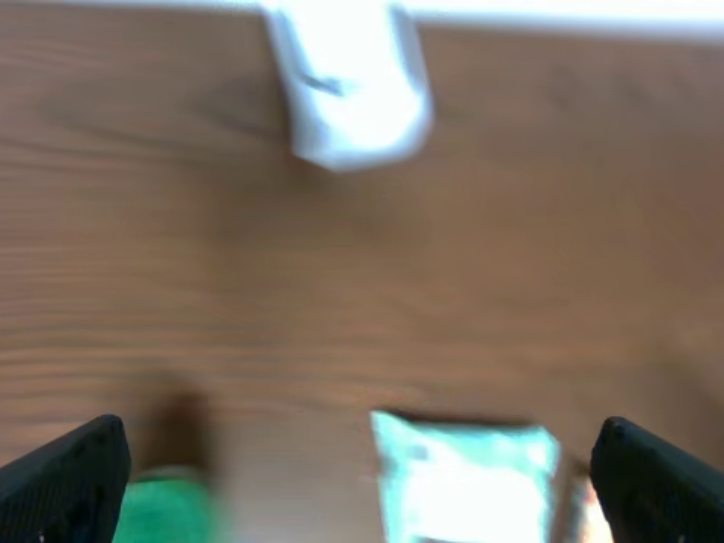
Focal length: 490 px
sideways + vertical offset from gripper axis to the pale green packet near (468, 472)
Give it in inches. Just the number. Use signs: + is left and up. [-3.1, -7.9]
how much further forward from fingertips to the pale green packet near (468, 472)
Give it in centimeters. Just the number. 17.2
